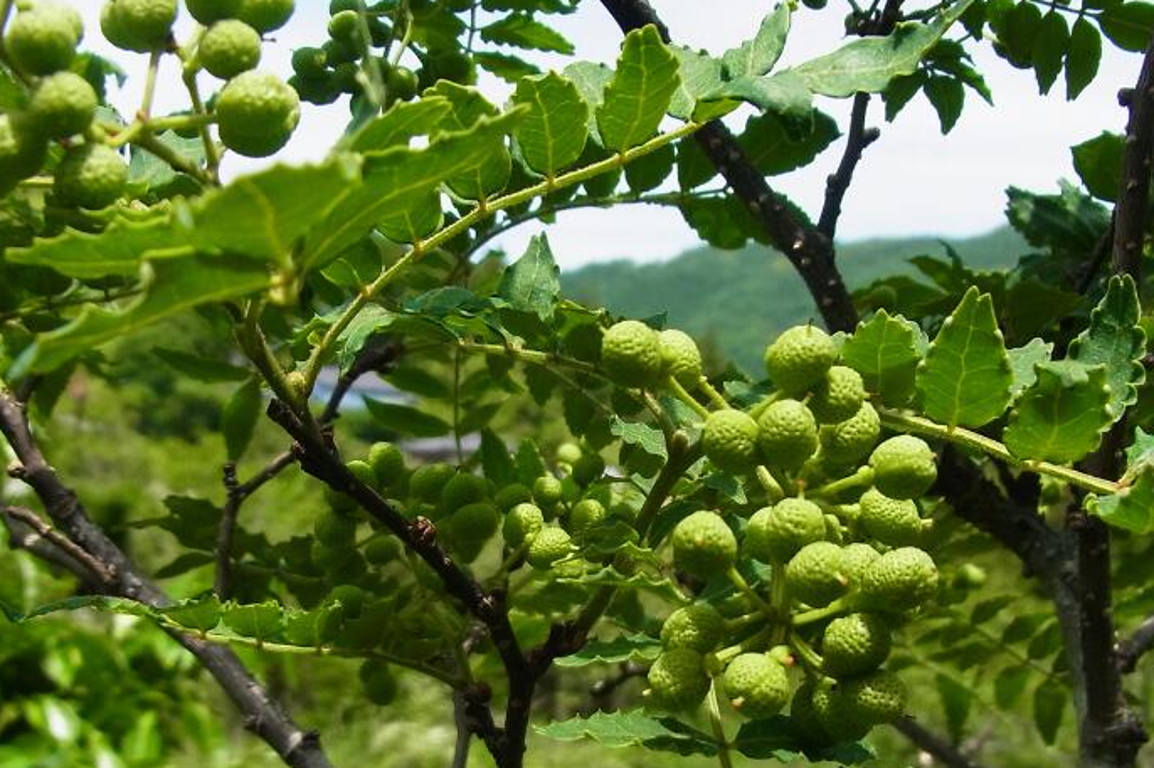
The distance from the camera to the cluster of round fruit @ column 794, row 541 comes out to 14.4 centimetres.
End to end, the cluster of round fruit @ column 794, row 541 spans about 2.6 centimetres.
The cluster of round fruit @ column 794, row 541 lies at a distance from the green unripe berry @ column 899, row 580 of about 0.7 centimetres.
